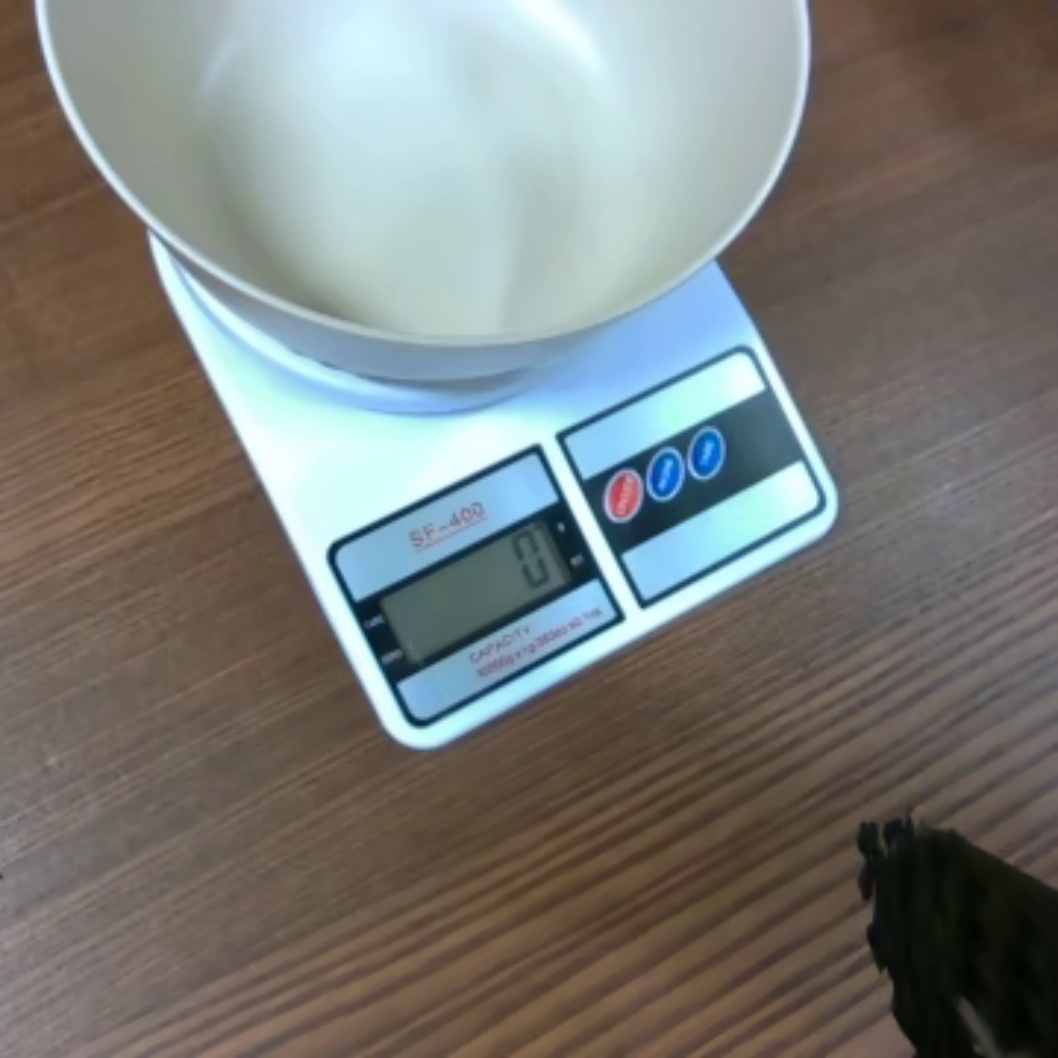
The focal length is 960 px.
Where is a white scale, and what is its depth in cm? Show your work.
Position in the image: (518, 527)
Edge pixels: (274, 506), (724, 281)
Size in pixels = sqrt((724 - 274)^2 + (506 - 281)^2) = 503 px
Actual size: about 14.9 cm
Distance from the camera = focal length * actual size / size in pixels = 960 * 14.9 / 503 = 28.4 cm
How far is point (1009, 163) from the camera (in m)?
0.338
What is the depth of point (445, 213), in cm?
26.4
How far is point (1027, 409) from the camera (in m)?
0.318
